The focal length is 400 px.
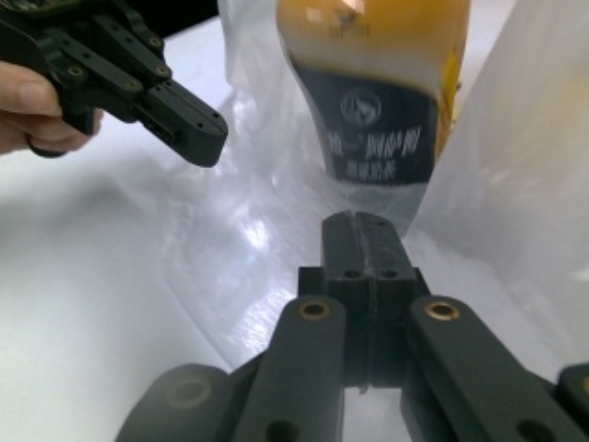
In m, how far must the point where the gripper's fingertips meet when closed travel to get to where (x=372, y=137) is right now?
0.040

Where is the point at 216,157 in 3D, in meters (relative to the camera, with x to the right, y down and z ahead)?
(-0.037, -0.030, 0.192)

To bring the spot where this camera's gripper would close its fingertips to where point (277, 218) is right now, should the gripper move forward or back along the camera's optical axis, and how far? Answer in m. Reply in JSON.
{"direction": "forward", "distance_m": 0.120}

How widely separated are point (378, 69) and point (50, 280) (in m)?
0.235

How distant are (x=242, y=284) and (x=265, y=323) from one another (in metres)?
0.028

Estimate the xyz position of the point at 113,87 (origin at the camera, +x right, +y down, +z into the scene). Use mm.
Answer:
(-79, -59, 180)

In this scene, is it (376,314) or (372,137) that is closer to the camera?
(376,314)

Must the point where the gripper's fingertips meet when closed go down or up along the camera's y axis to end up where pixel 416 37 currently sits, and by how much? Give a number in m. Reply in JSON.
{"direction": "up", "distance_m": 0.056}

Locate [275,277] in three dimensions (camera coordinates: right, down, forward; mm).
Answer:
(-10, 29, 209)

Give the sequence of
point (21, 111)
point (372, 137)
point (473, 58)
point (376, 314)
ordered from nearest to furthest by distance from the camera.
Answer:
1. point (376, 314)
2. point (372, 137)
3. point (21, 111)
4. point (473, 58)

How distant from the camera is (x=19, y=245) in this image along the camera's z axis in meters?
0.283

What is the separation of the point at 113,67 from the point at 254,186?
10.2 cm

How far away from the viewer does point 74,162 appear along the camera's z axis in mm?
343

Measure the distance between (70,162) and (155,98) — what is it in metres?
0.203

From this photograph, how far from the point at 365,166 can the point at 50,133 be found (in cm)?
19.2

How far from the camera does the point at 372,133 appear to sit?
0.422ft

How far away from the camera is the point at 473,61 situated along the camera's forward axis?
1.018 ft

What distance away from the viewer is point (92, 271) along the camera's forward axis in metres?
0.248

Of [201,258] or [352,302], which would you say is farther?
[201,258]

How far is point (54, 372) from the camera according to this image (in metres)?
0.205

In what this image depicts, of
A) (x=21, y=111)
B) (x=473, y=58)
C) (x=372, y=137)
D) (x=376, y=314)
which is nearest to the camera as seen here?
(x=376, y=314)

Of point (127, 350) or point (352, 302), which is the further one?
point (127, 350)

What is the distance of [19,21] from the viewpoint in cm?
17.6

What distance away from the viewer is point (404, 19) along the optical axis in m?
0.103

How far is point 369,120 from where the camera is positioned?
12.5 centimetres

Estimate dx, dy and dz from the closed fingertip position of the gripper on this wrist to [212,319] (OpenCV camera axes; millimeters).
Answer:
(-56, 43, 91)

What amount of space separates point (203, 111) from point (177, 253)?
90 mm
